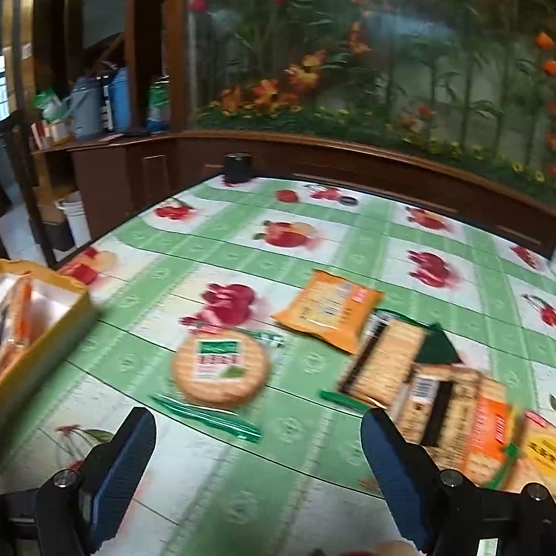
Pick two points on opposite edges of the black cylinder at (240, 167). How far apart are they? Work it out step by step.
True span ≈ 6.5 cm
Endpoints: (221, 171), (254, 165)
Apparent span = √((254 − 221)² + (171 − 165)²) = 34 px
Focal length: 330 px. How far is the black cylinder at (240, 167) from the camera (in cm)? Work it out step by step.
Depth = focal length × true span ÷ apparent span = 330 × 6.5 ÷ 34 = 63.1 cm
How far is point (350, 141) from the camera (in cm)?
109.5
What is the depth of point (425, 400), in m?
0.21
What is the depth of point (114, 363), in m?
0.27
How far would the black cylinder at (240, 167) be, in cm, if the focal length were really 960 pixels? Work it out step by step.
Depth = focal length × true span ÷ apparent span = 960 × 6.5 ÷ 34 = 183.5 cm
